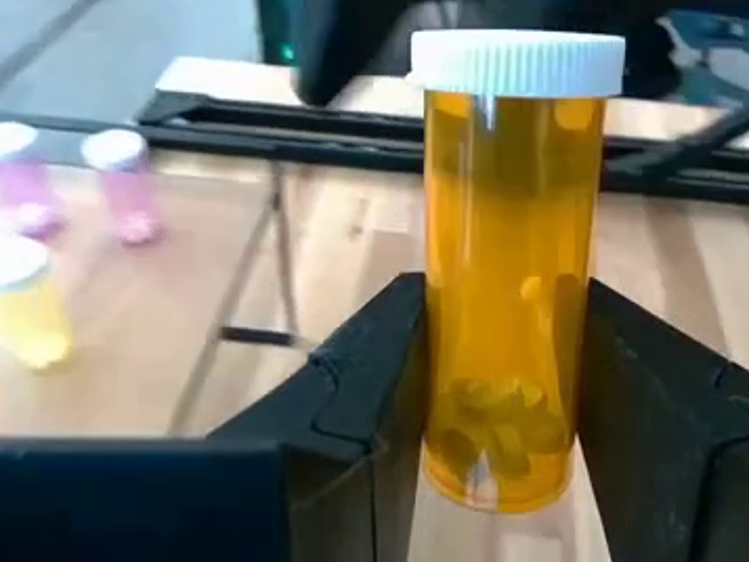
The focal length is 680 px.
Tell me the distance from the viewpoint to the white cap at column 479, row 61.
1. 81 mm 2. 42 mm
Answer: 1
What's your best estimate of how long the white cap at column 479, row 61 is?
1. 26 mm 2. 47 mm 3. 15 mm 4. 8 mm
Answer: 1
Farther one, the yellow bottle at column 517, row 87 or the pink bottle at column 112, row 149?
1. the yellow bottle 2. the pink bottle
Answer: 2
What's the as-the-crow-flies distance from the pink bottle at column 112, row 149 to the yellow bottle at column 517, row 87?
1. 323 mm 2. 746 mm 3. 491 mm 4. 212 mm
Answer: 1
